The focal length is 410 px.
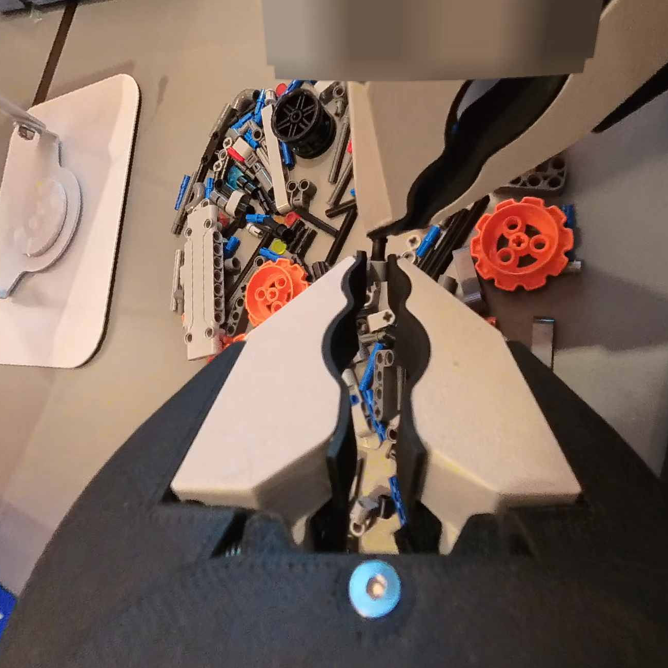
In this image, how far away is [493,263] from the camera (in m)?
0.165

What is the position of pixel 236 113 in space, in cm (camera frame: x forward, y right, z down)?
(26.1, -6.0, -14.2)

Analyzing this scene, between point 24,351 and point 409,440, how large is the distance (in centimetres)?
36.2

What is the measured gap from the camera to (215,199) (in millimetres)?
256

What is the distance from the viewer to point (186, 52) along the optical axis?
0.976ft

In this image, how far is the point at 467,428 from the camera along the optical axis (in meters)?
0.073

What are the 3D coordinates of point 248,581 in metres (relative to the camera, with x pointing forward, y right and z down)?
(0.054, -0.010, 0.029)

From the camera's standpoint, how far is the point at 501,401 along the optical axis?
7.7 centimetres

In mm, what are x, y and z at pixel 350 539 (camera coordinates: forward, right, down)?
(195, 9, 91)

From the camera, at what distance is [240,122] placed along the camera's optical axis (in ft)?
0.838

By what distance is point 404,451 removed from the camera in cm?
7.6

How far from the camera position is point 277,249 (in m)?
0.236

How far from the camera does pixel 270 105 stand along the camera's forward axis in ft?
0.793

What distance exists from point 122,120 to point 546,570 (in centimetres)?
37.7

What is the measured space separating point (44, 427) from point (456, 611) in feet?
1.147
